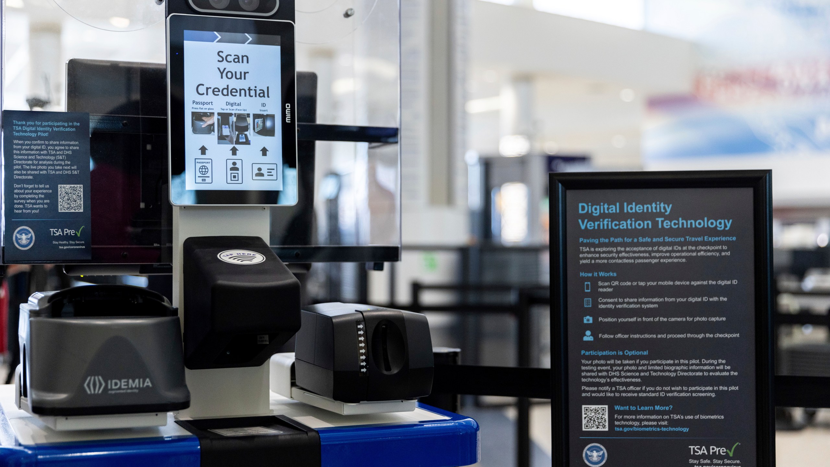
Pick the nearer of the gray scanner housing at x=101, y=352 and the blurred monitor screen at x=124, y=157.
the gray scanner housing
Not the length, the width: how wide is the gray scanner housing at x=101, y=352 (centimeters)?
approximately 20.4 cm
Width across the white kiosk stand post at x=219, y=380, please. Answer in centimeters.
approximately 14.0 cm
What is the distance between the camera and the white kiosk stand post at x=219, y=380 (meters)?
approximately 1.760 m
